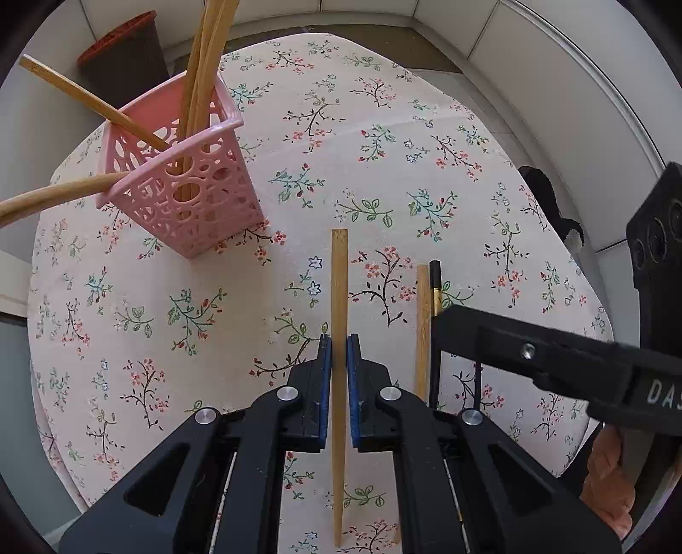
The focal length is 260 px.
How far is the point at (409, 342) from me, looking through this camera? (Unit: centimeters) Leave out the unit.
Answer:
17.3
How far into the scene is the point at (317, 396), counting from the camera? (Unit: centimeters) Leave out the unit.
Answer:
7.7
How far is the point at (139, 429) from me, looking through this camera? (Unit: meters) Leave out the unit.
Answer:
0.133
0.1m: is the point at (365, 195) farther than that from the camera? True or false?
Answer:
true
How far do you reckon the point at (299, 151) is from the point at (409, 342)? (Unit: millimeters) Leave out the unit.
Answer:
173
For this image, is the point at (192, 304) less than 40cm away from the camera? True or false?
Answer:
true
